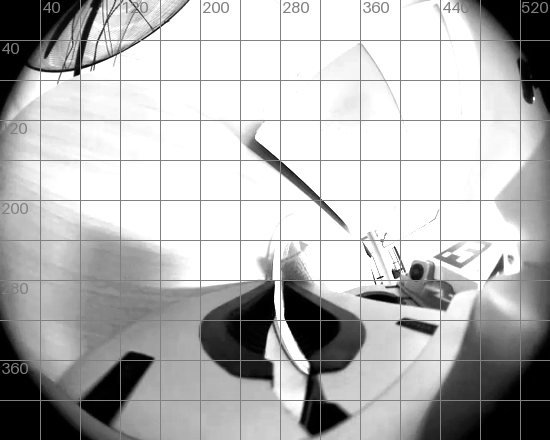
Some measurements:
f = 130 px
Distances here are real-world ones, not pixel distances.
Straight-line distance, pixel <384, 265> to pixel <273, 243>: 1.406 m.
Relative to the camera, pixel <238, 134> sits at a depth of 0.223 m.
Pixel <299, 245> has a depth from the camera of 0.159 m.
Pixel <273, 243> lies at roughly 0.148 m from the camera.
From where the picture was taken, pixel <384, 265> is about 0.998 m away.
